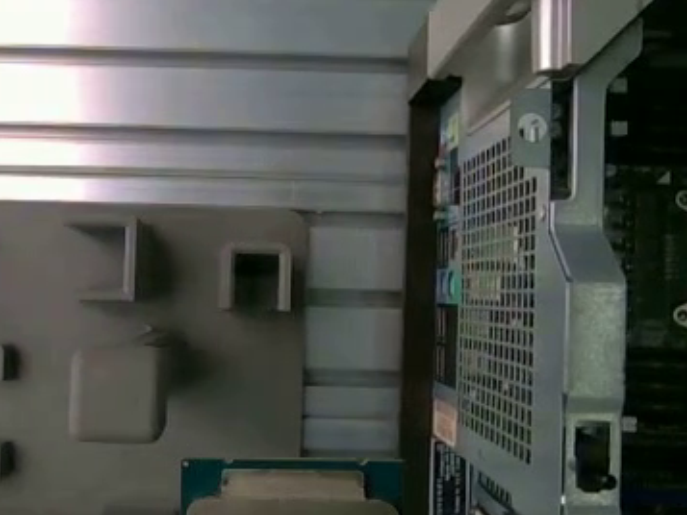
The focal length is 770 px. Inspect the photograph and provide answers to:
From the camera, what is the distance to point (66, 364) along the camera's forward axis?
1.184ft

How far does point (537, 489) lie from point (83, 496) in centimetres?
22.5

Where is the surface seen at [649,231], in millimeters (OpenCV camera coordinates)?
(143, -12, 381)

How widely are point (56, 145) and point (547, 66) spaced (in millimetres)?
246

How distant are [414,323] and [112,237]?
15.3 cm

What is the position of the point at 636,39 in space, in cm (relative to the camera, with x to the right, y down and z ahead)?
(8.8, -6.6, 24.5)

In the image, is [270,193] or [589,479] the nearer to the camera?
[589,479]

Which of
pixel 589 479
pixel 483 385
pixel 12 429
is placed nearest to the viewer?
pixel 589 479

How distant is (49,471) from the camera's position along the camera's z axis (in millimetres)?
357

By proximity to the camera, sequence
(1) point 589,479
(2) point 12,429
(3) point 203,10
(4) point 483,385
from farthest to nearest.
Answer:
(3) point 203,10
(2) point 12,429
(4) point 483,385
(1) point 589,479

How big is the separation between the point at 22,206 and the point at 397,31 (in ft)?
0.686

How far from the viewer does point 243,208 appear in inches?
14.89

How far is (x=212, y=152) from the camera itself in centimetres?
38.3

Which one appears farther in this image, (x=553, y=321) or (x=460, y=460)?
(x=460, y=460)

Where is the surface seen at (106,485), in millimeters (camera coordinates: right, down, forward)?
(-116, 112, 361)

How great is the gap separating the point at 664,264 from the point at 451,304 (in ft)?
0.371

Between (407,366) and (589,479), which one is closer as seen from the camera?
(589,479)

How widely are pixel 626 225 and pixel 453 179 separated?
0.311 ft

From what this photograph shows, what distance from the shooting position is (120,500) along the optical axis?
36.2cm

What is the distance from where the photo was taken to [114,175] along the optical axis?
37.5 cm

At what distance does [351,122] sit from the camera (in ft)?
1.286

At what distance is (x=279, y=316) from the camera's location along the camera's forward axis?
0.376 metres

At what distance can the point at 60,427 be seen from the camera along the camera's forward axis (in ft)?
1.178
